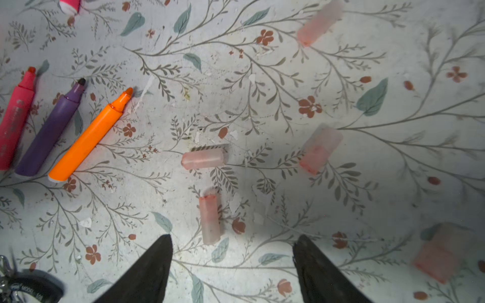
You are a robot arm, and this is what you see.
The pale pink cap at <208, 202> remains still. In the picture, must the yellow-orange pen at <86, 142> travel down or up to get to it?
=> Down.
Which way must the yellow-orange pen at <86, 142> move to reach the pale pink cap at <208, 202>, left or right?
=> Right.
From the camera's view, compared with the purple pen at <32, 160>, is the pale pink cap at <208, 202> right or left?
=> Right.
